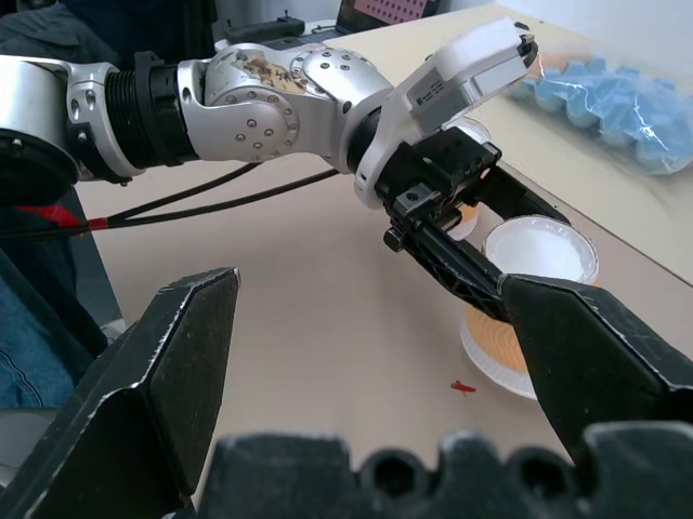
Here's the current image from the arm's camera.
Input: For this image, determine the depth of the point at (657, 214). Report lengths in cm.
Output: 39.3 centimeters
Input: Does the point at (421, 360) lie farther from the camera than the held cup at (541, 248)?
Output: Yes
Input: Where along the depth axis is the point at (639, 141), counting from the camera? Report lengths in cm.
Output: 42.0 centimeters
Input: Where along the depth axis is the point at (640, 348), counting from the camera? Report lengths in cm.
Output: 6.3 centimeters
